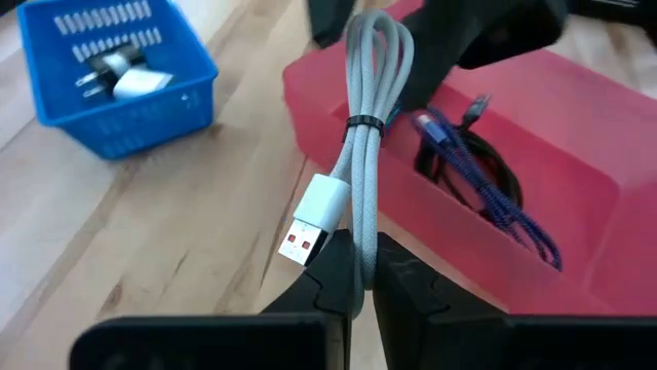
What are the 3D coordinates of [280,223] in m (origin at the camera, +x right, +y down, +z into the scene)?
(-0.036, 0.026, 0.239)

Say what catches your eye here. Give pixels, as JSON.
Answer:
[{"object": "grey cable", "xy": [361, 144]}]

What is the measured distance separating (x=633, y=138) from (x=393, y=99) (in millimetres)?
274

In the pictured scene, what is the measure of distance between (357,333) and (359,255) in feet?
0.43

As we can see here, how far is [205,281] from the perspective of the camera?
212 millimetres

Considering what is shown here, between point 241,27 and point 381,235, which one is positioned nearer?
point 381,235

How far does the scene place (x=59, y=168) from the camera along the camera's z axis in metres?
0.25

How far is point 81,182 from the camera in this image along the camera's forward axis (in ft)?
0.80

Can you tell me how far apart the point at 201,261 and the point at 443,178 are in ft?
0.60

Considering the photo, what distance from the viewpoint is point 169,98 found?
0.761ft

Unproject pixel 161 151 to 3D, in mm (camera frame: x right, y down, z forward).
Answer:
(-136, -29, 266)

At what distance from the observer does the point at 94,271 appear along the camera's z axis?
0.21 meters

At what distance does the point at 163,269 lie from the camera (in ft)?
0.70

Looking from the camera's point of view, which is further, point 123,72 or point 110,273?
point 123,72

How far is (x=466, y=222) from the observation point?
0.18 metres

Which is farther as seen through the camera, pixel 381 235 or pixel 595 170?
pixel 595 170

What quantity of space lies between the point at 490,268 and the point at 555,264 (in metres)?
0.04

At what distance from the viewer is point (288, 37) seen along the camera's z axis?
36.4 cm
